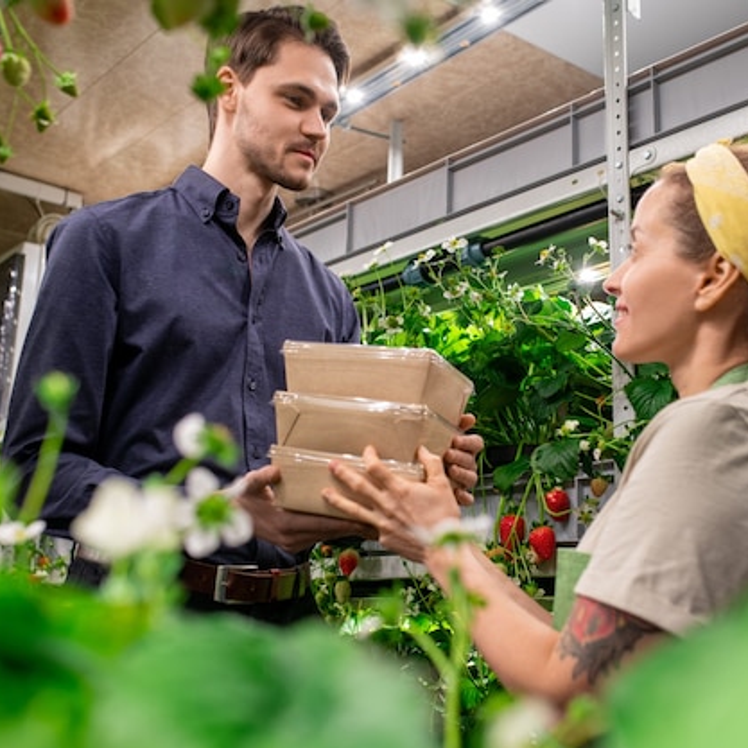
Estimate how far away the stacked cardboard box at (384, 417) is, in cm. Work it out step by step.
Opposite edges: (272, 401), (468, 401)
True span ~ 25.1 cm
Span in pixels = 468 - 272 = 196 px
Focal length ~ 980 px
Distance from the camera = focal length * true span / span in pixels = 980 * 25.1 / 196 = 125.5 cm
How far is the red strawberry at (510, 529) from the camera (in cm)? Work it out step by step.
Opposite edges: (512, 513), (512, 549)
True span ~ 8.9 cm
Span in pixels = 549 - 513 = 36 px
Distance from the camera = focal length * true span / span in pixels = 980 * 8.9 / 36 = 242.3 cm
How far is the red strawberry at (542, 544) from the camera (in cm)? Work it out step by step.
Opposite edges: (542, 525), (542, 562)
True span ~ 9.0 cm
Span in pixels = 562 - 525 = 37 px
Distance from the camera = focal length * true span / span in pixels = 980 * 9.0 / 37 = 238.4 cm
